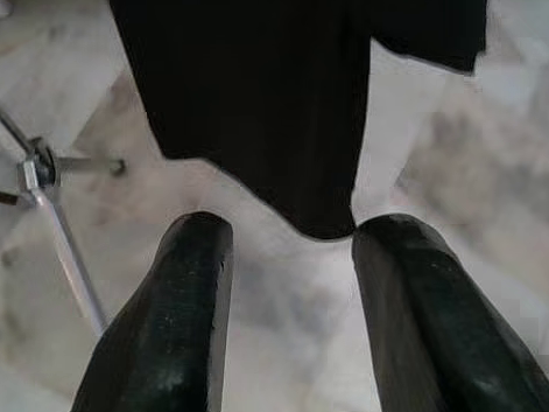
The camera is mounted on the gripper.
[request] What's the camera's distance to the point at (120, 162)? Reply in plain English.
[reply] The point at (120, 162) has a depth from the camera of 85.9 cm.
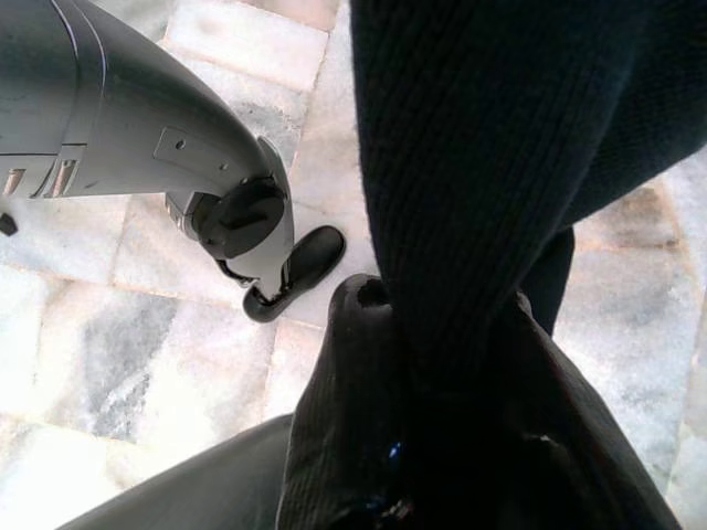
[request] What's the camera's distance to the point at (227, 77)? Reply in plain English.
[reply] The point at (227, 77) has a depth from the camera of 75.2 cm.
